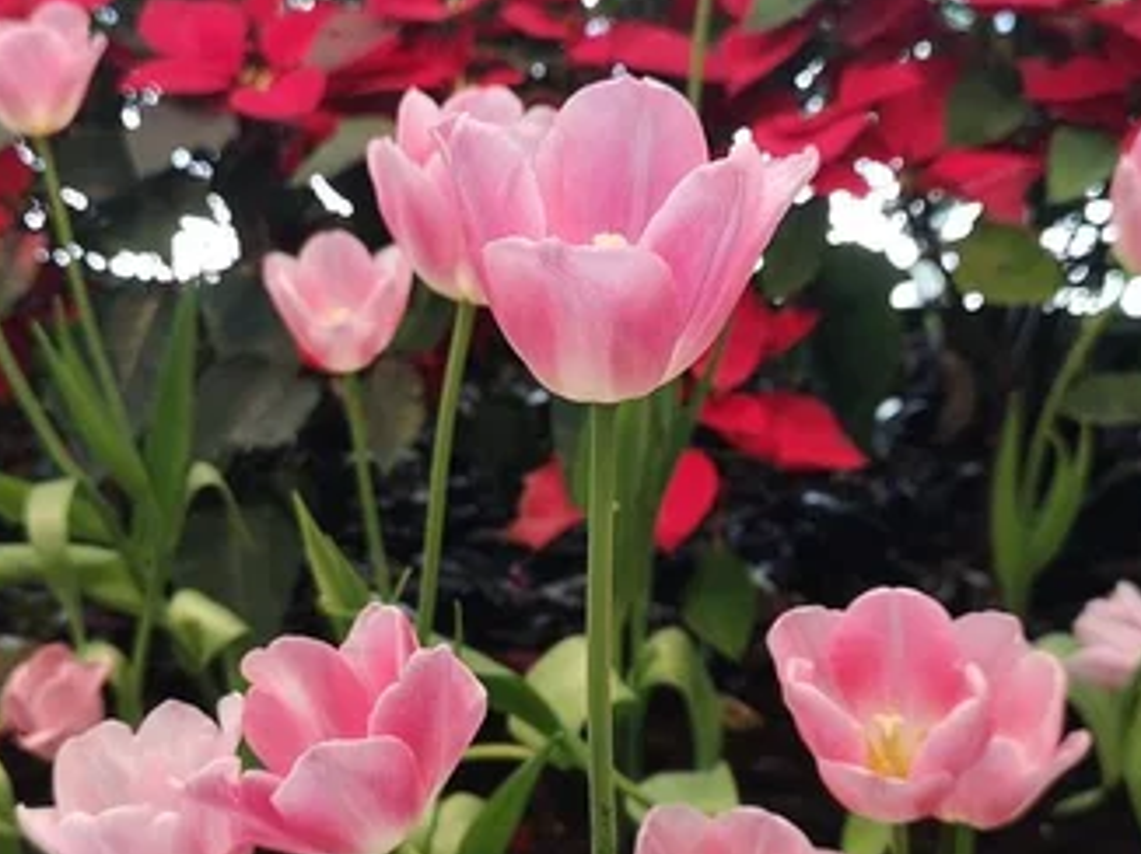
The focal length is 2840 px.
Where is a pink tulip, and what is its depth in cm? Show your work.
Position in the image: (614, 236)
Opposite edges: (467, 246), (782, 215)
Apparent size = sqrt((782 - 467)^2 + (246 - 215)^2) = 317 px
Physical size ≈ 6.4 cm
Depth = focal length * physical size / apparent size = 2840 * 6.4 / 317 = 57.3 cm
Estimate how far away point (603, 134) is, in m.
0.585
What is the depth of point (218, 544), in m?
1.127
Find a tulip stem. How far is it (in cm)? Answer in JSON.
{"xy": [596, 694], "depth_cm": 60.9}
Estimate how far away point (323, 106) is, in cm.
114.0
